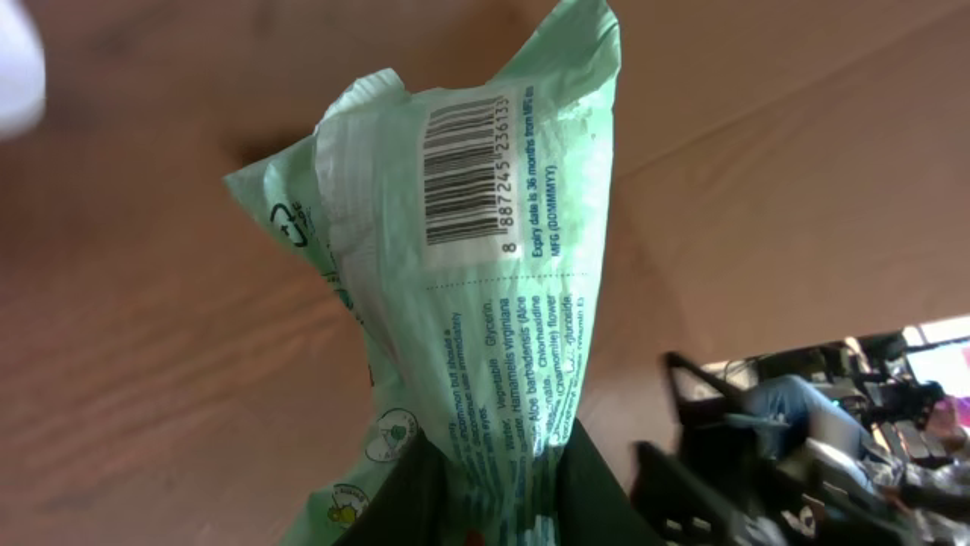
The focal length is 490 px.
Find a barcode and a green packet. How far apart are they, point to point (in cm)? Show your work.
Barcode: pixel (470, 129), depth ≈ 7.6 cm
Green packet: pixel (435, 197), depth ≈ 7.5 cm
Gap across the image ≈ 1.2 cm
Depth gap = 7.6 - 7.5 = 0.1 cm
Total distance = sqrt(gap across the image^2 + depth gap^2) = sqrt(1.2^2 + 0.1^2) = 1.2 cm
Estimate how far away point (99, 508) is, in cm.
26.1
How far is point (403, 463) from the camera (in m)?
0.076
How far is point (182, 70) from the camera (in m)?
0.383
